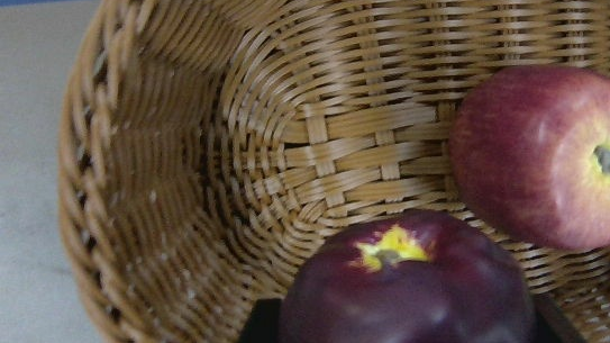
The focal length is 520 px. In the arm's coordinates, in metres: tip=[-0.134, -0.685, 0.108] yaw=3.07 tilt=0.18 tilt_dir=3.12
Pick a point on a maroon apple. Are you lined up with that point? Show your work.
Maroon apple: pixel (404, 310)
Spot straight below the gripper: (400, 317)
Gap right in the image ~ -0.006 m
Gap up in the image ~ 0.018 m
Image right, in the arm's axes = (cos(yaw), sin(yaw)) = (cos(3.07), sin(3.07)) = (-0.997, 0.072)
Image up, in the arm's axes = (-sin(yaw), cos(yaw)) = (-0.072, -0.997)
Move = gap right * image right + gap up * image up = -0.006 * (-0.997, 0.072) + 0.018 * (-0.072, -0.997) = (0.005, -0.018) m
New position = tip + move = (-0.134, -0.685) + (0.005, -0.018) = (-0.129, -0.703) m
Length of the move = sqrt(0.005**2 + (-0.018)**2) = 0.019 m
Lined up (within 0.02 m)? 0.019 < 0.02, so yes
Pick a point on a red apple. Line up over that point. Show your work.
Red apple: pixel (556, 154)
Spot straight below the gripper: (400, 317)
Gap right in the image ~ 0.062 m
Gap up in the image ~ 0.045 m
Image right, in the arm's axes = (cos(yaw), sin(yaw)) = (cos(3.07), sin(3.07)) = (-0.997, 0.072)
Image up, in the arm's axes = (-sin(yaw), cos(yaw)) = (-0.072, -0.997)
Move = gap right * image right + gap up * image up = 0.062 * (-0.997, 0.072) + 0.045 * (-0.072, -0.997) = (-0.065, -0.040) m
New position = tip + move = (-0.134, -0.685) + (-0.065, -0.040) = (-0.199, -0.725) m
Length of the move = sqrt((-0.065)**2 + (-0.040)**2) = 0.076 m
Lined up to begin with (within 0.02 m)? 0.076 >= 0.02, so no
